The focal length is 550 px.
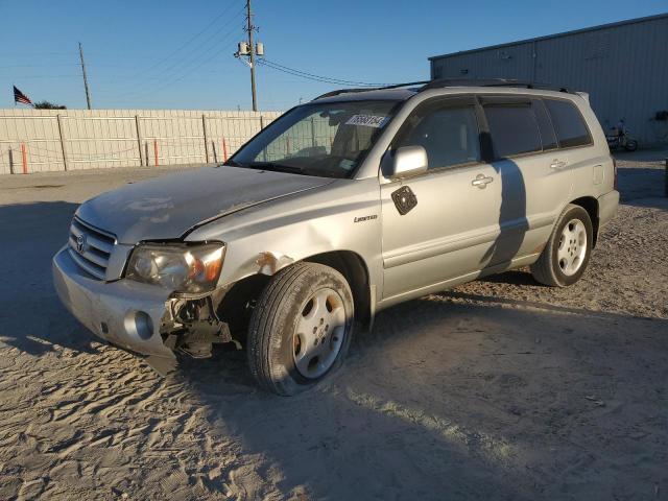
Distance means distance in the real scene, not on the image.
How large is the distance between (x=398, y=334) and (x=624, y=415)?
1.58 metres

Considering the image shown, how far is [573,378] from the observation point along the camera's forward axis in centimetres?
330

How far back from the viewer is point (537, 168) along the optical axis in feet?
14.6

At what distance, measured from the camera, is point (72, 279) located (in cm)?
314

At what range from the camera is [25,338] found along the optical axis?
3998 millimetres

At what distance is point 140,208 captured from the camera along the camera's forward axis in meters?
3.16

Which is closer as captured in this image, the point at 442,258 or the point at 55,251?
the point at 442,258

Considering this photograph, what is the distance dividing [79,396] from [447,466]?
6.89ft

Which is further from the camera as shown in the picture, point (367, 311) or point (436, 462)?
point (367, 311)

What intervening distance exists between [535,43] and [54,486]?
102 ft

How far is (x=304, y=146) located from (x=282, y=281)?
58.8 inches

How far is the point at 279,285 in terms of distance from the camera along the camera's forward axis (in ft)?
9.78

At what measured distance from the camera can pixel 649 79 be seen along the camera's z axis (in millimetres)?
24453

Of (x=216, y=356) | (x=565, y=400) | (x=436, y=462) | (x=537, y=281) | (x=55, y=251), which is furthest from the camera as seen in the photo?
(x=55, y=251)

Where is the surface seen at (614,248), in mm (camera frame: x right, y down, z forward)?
(3308, -18, 6496)

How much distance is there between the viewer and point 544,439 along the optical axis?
2.68m

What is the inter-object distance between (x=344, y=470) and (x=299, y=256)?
1129 millimetres

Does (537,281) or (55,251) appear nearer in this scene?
(537,281)

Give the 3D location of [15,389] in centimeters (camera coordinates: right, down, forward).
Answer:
(-189, 82, 326)

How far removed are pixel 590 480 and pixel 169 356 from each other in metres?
2.09

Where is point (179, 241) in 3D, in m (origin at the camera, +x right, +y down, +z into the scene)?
(-0.79, -0.05, 2.81)

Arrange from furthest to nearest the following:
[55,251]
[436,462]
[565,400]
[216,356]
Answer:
[55,251] → [216,356] → [565,400] → [436,462]

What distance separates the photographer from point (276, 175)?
3.63 m
